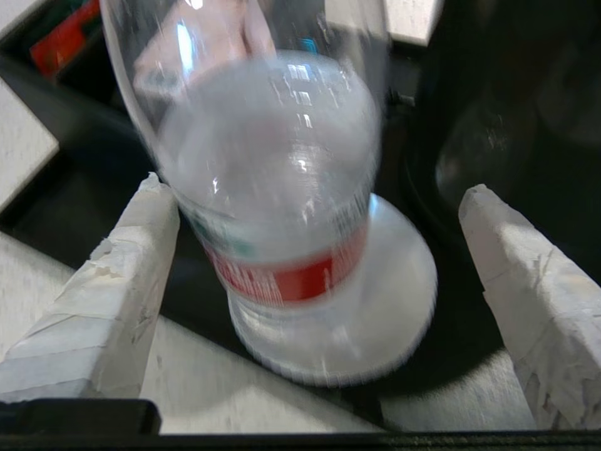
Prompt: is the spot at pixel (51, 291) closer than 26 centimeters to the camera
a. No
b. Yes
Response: b

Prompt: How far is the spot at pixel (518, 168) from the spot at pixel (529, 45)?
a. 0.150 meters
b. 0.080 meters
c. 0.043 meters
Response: c

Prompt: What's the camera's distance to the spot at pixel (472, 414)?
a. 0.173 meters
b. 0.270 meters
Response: a

